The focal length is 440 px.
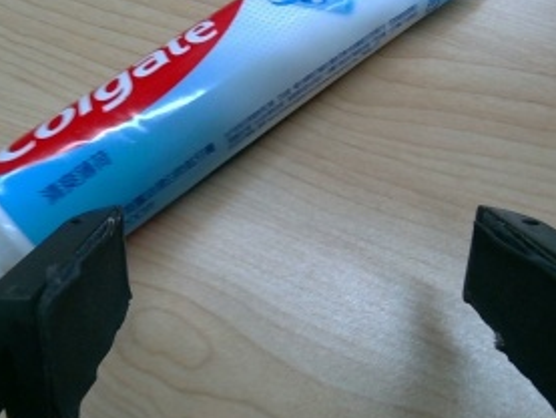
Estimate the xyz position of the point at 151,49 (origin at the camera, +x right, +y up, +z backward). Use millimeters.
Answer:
(-50, 63, -170)

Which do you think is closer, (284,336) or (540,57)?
(284,336)

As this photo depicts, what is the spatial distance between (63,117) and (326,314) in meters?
0.088

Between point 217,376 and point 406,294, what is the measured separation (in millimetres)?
56

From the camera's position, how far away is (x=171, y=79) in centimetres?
11.7

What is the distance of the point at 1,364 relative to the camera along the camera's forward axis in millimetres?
60

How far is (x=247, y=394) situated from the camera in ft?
0.372

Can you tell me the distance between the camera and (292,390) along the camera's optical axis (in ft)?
0.372

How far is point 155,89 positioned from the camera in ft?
0.378

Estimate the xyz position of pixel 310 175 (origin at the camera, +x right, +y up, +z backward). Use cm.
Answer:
(1.0, 1.1, -14.1)

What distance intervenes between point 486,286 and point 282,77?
7.9 centimetres

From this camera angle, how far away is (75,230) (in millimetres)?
79

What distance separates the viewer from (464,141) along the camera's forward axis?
0.471 feet

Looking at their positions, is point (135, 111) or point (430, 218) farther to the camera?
point (430, 218)

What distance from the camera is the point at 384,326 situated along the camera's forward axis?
0.392 ft

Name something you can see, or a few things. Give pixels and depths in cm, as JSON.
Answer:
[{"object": "tube", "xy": [205, 93], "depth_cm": 11.9}]

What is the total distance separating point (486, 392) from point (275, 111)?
0.311 feet

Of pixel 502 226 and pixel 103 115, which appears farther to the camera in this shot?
pixel 103 115
